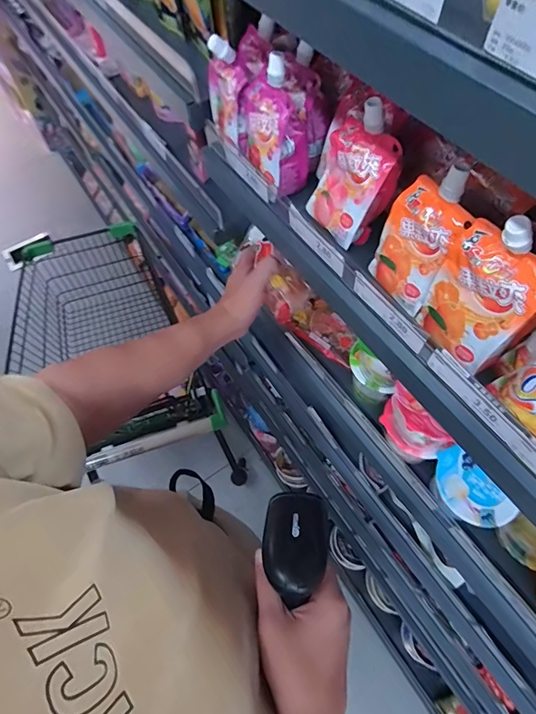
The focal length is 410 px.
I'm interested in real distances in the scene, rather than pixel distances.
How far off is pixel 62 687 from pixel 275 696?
8.00 inches

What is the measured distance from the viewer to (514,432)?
0.352 metres

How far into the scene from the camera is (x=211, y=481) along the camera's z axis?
1695 mm

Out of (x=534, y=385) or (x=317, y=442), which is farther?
(x=317, y=442)

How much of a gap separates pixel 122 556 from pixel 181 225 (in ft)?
3.148

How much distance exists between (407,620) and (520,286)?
121.1 centimetres

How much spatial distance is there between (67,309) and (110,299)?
0.501 ft

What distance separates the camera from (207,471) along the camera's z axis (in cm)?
171.0

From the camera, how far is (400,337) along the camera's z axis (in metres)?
0.419

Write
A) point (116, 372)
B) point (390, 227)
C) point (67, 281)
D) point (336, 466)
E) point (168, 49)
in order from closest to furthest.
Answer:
point (390, 227)
point (116, 372)
point (168, 49)
point (336, 466)
point (67, 281)

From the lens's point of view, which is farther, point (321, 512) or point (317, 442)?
point (317, 442)

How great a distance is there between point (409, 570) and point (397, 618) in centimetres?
47.4

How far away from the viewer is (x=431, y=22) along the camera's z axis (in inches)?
9.15

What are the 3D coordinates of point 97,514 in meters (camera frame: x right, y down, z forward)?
(-0.135, 0.125, 0.324)

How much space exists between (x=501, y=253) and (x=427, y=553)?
63.1 centimetres

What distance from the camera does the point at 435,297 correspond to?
389 mm

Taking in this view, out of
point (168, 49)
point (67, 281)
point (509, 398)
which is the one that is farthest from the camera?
point (67, 281)

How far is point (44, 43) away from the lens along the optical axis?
5.221ft

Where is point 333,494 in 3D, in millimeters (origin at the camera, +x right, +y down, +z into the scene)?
(191, 401, 1194)

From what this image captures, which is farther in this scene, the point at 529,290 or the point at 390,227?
the point at 390,227

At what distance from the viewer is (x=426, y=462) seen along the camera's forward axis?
24.43 inches

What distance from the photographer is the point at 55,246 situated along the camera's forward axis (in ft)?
4.431

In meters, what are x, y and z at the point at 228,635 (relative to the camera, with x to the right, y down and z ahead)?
(-0.032, 0.229, 0.336)
